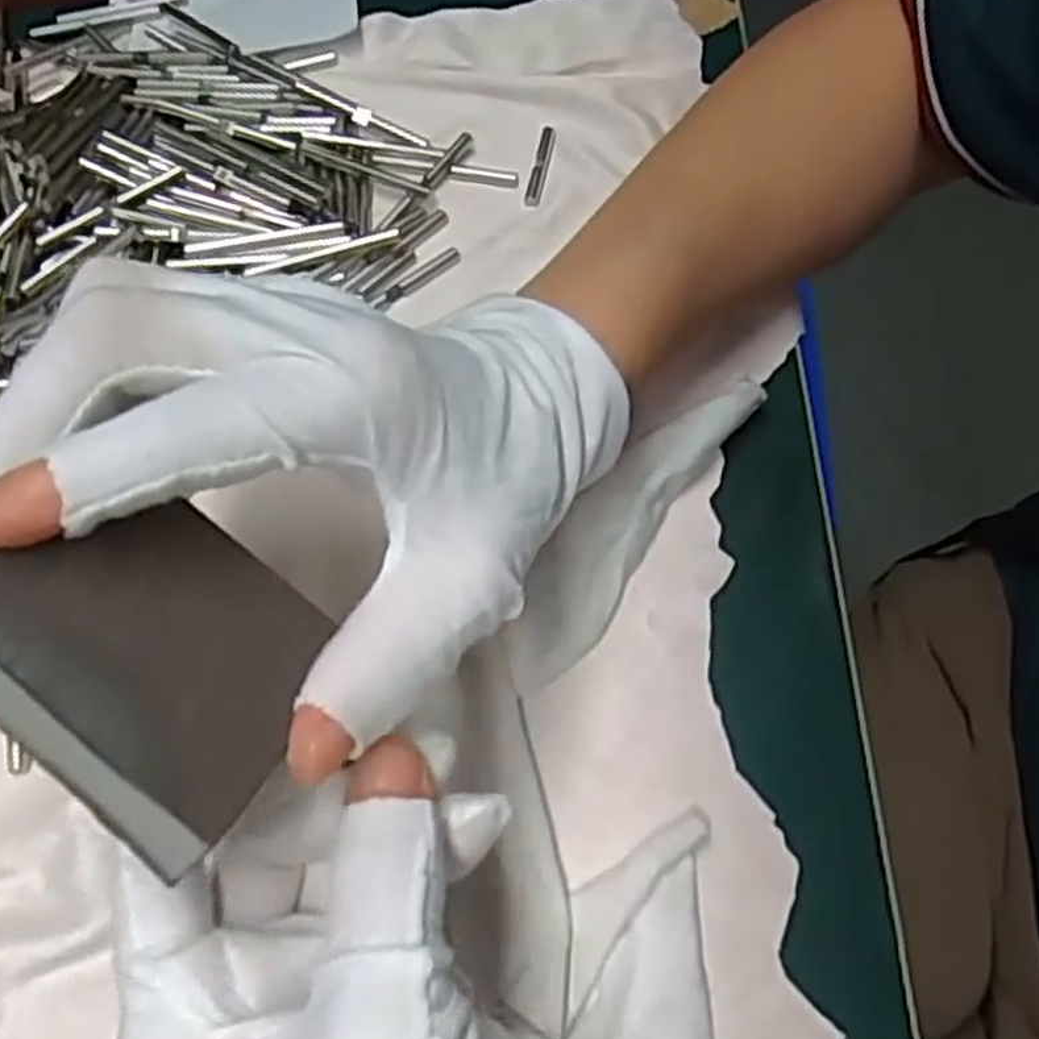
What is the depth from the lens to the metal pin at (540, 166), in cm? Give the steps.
Edges: (552, 127), (529, 208)
True span across the line of sight ~ 3.0 cm
Span in the image = sqrt((552 - 529)**2 + (208 - 127)**2) = 84 px
Focal length ~ 1010 px
Distance = focal length * true span / span in the image = 1010 * 3.0 / 84 = 36.1 cm
